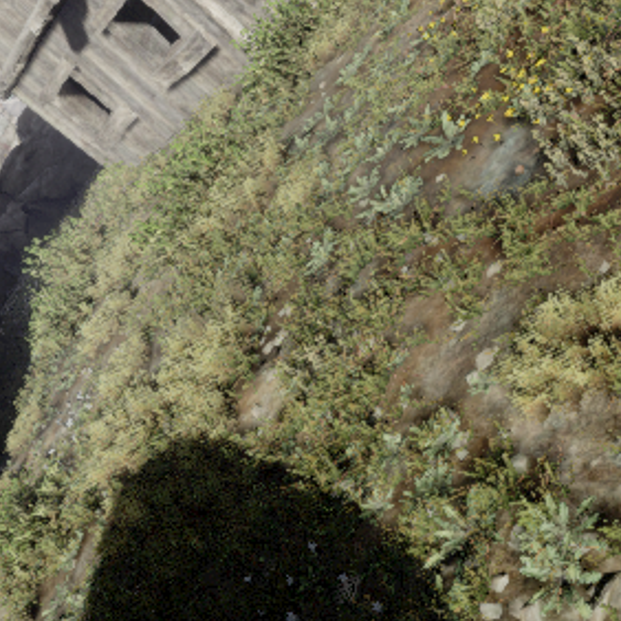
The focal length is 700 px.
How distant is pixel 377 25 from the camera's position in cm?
698

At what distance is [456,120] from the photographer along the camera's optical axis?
4785 millimetres

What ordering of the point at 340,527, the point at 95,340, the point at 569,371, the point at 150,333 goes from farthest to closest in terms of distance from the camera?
1. the point at 95,340
2. the point at 150,333
3. the point at 340,527
4. the point at 569,371

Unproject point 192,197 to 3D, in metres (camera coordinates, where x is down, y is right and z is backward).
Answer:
(-1.19, -1.29, -7.52)

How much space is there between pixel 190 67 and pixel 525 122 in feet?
23.0

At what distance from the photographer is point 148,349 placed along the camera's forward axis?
22.0ft

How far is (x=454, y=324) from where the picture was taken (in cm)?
354

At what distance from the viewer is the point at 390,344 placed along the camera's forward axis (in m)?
3.90

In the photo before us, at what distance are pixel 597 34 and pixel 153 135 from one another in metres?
9.01

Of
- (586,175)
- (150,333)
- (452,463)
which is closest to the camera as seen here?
(452,463)

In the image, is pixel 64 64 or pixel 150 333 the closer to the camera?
pixel 150 333

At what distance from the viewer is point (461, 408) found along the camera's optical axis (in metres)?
3.17

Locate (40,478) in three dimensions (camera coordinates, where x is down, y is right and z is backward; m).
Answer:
(1.68, -2.69, -6.58)

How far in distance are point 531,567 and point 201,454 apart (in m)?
2.59

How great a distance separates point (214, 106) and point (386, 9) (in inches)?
130

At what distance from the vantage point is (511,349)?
10.6 feet

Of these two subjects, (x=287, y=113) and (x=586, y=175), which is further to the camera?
(x=287, y=113)

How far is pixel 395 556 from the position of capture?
9.69 feet

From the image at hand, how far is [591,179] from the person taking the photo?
11.5 ft

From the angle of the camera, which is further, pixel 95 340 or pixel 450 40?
pixel 95 340

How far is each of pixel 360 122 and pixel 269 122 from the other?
5.87ft

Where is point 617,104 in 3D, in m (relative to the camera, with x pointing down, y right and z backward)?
(-0.90, 1.34, -3.50)

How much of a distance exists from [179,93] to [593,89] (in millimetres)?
8018
